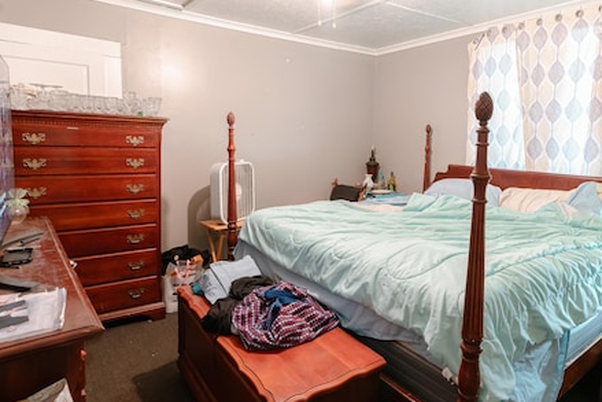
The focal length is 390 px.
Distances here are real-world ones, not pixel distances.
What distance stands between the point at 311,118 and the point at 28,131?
2508 mm

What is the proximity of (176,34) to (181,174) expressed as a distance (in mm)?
1225

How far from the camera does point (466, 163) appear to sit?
3581 mm

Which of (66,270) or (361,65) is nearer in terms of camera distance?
(66,270)

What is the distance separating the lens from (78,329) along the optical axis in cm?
114

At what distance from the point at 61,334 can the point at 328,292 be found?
1.16 m

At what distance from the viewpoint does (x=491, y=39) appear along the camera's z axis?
3.21m

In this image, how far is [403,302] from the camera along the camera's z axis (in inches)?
60.6

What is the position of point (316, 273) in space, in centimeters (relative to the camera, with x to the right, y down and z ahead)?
(9, 36, 204)

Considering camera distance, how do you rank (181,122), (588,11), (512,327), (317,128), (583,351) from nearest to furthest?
(512,327)
(583,351)
(588,11)
(181,122)
(317,128)

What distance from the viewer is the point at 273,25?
146 inches

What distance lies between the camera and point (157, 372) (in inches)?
98.1

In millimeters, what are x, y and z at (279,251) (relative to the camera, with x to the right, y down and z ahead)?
(-116, 293, 2383)

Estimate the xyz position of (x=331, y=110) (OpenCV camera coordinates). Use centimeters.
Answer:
(36, -105, 442)

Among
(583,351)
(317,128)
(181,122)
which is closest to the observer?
(583,351)

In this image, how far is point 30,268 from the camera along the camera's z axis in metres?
1.68

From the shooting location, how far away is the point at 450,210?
2741 mm

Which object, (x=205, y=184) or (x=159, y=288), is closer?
(x=159, y=288)

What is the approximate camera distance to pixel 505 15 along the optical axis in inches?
120

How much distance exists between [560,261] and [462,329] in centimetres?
80

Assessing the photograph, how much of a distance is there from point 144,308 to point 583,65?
12.3ft

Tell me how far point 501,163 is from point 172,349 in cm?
297
